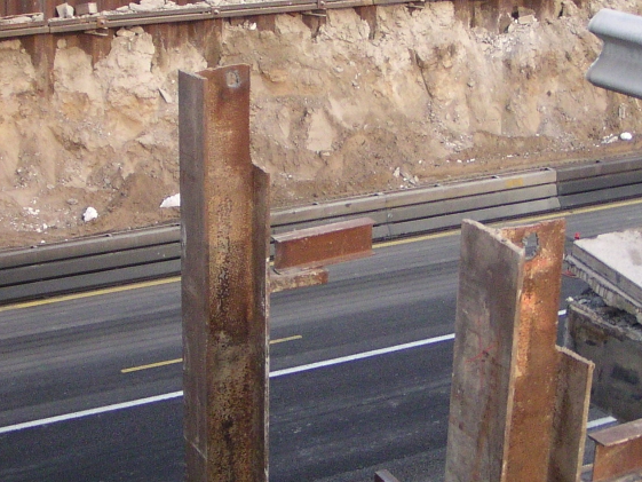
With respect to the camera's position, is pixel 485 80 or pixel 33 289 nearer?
pixel 33 289

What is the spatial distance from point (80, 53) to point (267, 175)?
11933 millimetres

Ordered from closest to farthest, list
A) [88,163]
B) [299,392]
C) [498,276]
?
[498,276] → [299,392] → [88,163]

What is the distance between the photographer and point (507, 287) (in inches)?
132

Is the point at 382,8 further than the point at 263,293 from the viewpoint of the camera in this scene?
Yes

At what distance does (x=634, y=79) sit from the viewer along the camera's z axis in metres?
4.86

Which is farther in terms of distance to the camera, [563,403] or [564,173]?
[564,173]

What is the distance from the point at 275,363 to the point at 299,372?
0.30m

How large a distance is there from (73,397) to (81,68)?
6.43 m

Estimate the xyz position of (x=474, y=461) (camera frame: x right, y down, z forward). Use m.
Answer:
(0.50, 0.72, 3.70)

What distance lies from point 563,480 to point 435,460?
5749mm

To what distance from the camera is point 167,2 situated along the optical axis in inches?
628

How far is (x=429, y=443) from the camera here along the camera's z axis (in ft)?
31.7

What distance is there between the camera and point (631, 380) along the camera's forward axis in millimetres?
5197

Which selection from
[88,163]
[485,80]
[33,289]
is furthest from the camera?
[485,80]

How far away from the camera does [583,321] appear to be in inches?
210

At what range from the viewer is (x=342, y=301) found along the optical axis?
12742mm

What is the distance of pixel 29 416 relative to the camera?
10.1 metres

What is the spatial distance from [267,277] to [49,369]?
7257 mm

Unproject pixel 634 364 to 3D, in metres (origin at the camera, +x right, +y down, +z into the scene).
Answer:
(1.42, 0.56, 5.15)

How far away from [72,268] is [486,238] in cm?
1014

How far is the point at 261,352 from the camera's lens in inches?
171

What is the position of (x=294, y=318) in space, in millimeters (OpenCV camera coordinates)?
(-293, 853, 12220)
